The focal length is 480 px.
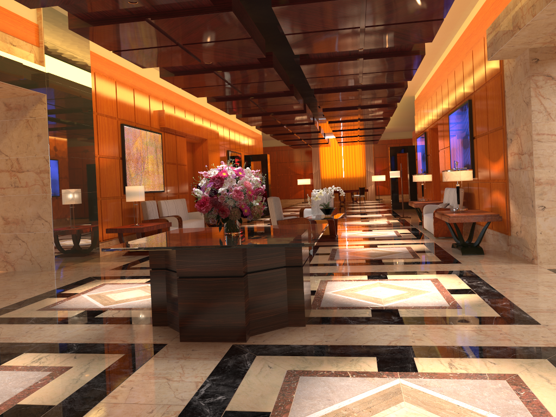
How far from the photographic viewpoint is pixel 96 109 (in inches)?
356

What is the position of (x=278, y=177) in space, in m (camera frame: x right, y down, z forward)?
(0.05, -0.78, 31.54)

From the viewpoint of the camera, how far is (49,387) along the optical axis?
290cm

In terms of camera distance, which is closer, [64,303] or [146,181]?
[64,303]

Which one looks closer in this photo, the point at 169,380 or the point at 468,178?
the point at 169,380

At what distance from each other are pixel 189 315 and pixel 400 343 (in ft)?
5.14

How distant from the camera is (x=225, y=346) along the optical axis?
11.5 feet

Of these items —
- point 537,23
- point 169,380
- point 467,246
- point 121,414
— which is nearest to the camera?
point 121,414

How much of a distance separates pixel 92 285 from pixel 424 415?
4824 mm

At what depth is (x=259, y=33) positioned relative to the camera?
24.5ft

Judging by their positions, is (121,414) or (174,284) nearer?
(121,414)

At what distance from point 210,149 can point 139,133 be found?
499 centimetres

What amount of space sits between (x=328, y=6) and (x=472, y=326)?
13.0 ft

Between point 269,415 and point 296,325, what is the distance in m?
1.51

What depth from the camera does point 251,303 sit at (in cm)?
372

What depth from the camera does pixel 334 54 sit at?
8288 millimetres

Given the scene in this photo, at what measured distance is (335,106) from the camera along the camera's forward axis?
1338 centimetres

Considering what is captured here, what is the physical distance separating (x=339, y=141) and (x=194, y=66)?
1655cm

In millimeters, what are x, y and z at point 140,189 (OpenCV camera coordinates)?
(-2509, -1, 8805)

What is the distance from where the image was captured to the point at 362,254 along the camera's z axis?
25.0 ft

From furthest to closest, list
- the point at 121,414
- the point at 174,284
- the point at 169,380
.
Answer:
the point at 174,284 > the point at 169,380 > the point at 121,414

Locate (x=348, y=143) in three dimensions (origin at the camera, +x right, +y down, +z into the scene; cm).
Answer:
(386, -249, 2623)

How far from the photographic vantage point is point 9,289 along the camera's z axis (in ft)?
20.1
